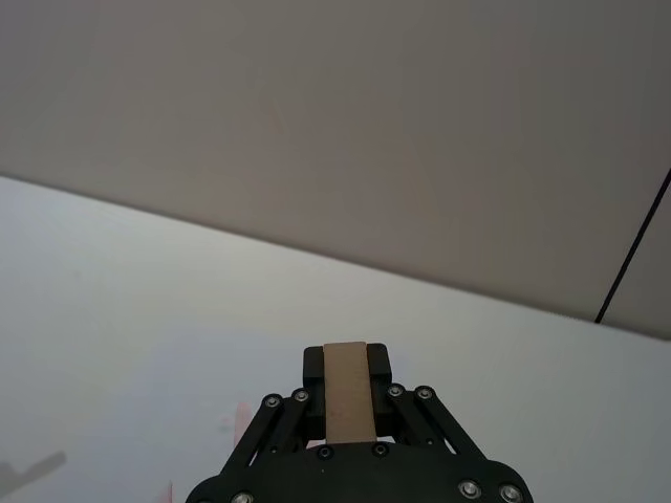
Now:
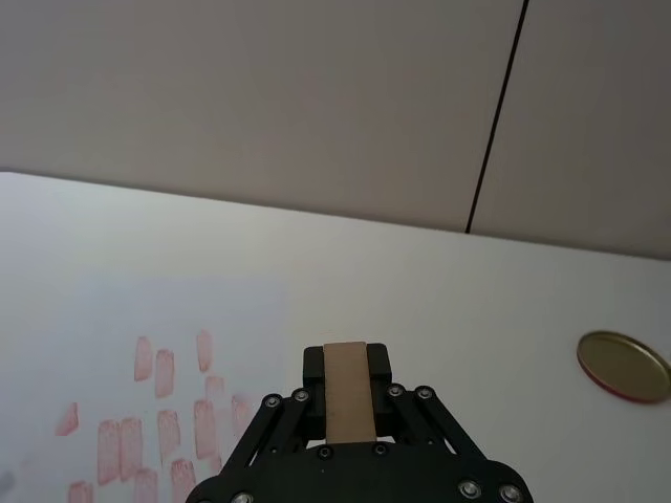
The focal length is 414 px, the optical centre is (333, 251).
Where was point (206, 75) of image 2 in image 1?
[326, 140]
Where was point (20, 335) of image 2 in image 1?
[117, 402]
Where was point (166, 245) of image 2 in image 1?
[265, 312]
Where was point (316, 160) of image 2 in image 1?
[429, 234]
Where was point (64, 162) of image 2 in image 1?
[170, 209]
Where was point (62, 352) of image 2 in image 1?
[157, 430]
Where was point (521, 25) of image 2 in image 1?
out of view
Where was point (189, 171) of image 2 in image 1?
[291, 230]
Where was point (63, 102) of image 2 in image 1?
[180, 153]
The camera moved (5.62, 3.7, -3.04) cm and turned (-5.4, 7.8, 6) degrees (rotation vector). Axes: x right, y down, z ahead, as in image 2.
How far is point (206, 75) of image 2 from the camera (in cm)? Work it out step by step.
In image 1: (326, 140)
Lens distortion: small
Corrected for the turn = (326, 140) rotated by (5.4, -7.8, -6) degrees = (254, 100)
Disparity in x = 254 - 206 = 48 px
Pixels from centre = 254 - 333 = -79 px
Depth = (focal length * move right - pixels from centre * move ahead) / disparity = (414 * 5.62 - (-79) * (-3.04)) / 48 = (2326.68 - 240.16) / 48 = 2086.52 / 48 = 43.5 cm
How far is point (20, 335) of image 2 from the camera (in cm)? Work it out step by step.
In image 1: (117, 402)
Lens distortion: small
Corrected for the turn = (117, 402) rotated by (5.4, -7.8, -6) degrees = (65, 395)
Disparity in y = 395 - 335 = 60 px
Pixels from centre = 395 - 251 = 144 px
Depth = (focal length * move down - pixels from centre * move ahead) / disparity = (414 * 3.7 - 144 * (-3.04)) / 60 = (1531.8 - (-437.76)) / 60 = 1969.56 / 60 = 32.8 cm
